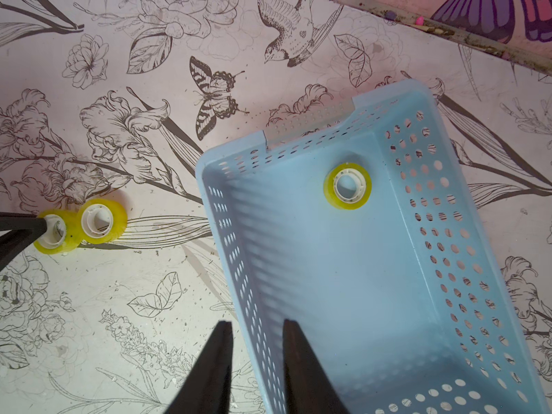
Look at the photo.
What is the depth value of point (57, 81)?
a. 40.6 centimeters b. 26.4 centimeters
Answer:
b
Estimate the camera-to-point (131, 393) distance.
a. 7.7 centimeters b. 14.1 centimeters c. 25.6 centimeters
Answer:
c
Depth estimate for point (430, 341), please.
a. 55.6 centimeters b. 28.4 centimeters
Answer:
b
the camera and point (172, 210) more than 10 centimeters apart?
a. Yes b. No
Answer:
a
